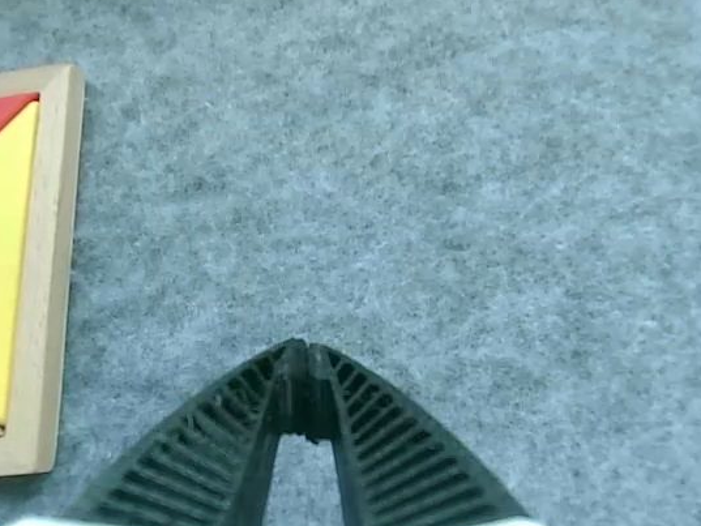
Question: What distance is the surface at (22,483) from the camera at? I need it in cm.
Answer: Around 15.5 centimetres.

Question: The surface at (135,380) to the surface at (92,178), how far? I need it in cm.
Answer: Around 6.5 centimetres.

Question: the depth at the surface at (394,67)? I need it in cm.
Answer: Around 17.7 centimetres.

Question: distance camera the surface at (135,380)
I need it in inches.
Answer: Around 6.3 inches.

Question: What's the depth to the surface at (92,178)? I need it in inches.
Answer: Around 7.1 inches.

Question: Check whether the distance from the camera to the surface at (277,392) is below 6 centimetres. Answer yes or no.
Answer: No.

